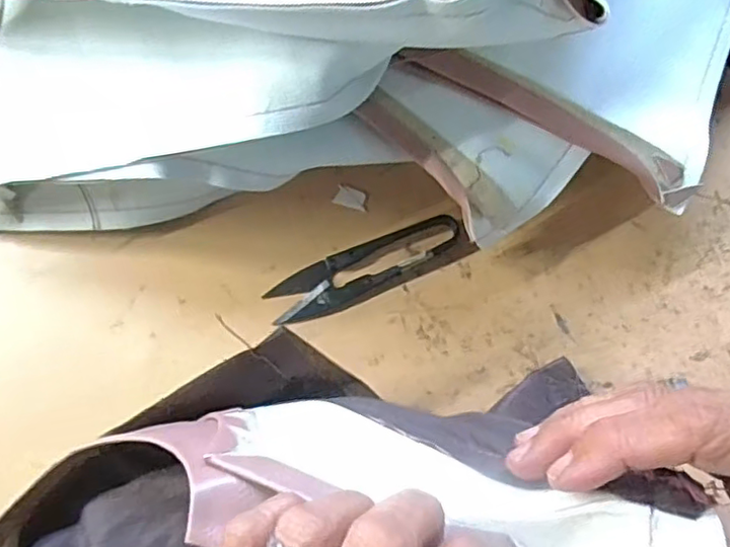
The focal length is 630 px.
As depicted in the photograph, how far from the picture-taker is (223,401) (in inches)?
10.16

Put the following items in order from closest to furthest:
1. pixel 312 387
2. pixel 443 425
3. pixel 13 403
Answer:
pixel 443 425
pixel 312 387
pixel 13 403

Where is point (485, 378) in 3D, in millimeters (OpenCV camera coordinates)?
(57, 50, 302)

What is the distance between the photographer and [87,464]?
260 mm

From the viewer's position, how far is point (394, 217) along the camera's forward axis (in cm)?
31.9

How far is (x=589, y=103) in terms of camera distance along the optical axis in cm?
28.4

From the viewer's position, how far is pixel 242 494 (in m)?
0.214

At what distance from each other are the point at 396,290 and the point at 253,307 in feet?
0.231

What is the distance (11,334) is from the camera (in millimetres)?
308

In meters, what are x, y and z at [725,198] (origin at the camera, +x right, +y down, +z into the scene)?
(0.184, -0.039, 0.327)

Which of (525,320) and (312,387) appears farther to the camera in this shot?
(525,320)

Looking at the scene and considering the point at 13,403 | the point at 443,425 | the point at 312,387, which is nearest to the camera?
the point at 443,425

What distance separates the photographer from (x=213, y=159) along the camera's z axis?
266 mm

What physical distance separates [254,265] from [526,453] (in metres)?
0.166

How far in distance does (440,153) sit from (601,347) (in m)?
0.123

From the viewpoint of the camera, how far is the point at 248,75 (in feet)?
0.807

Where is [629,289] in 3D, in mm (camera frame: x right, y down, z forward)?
(131, 8, 315)

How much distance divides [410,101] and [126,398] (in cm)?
18.9

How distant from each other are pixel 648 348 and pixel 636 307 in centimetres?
2.1

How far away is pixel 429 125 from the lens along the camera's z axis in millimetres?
279

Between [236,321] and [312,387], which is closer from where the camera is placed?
[312,387]

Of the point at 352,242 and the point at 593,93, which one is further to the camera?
the point at 352,242

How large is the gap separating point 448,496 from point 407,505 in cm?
4.0
